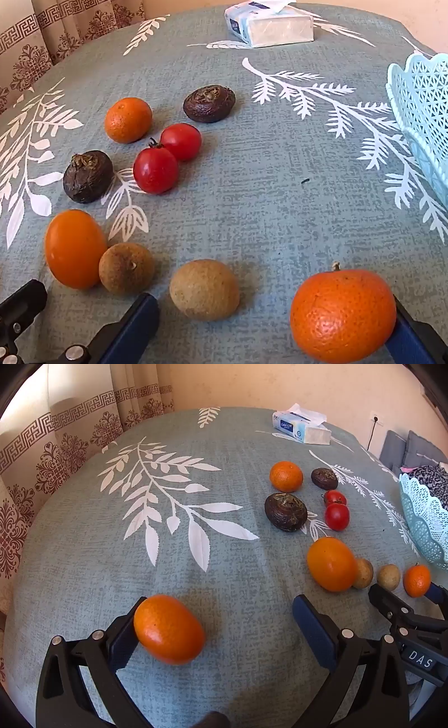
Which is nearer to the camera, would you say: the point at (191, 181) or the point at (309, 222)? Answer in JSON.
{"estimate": "point at (309, 222)"}

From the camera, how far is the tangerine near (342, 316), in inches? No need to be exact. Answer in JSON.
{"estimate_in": 3}

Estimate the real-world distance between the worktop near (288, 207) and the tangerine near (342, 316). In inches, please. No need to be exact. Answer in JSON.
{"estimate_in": 3}

